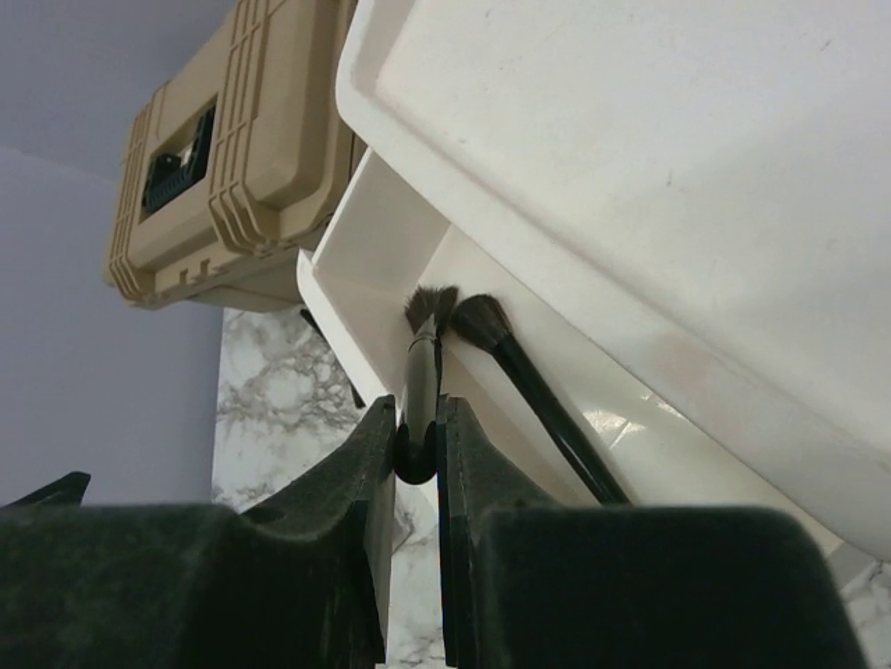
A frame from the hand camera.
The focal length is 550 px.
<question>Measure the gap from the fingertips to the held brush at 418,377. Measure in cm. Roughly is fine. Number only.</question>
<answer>1</answer>
